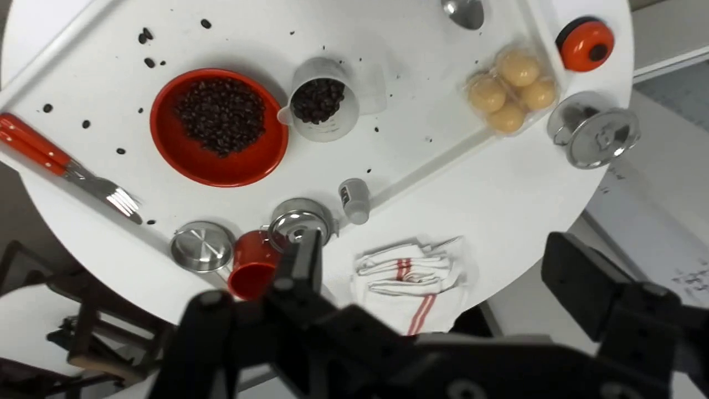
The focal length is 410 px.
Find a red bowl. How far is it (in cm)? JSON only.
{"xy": [237, 169], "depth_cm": 55.7}
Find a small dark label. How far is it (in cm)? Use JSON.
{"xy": [345, 197], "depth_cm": 61.8}
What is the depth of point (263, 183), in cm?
60.8
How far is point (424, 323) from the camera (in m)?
0.881
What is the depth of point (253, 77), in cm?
51.1
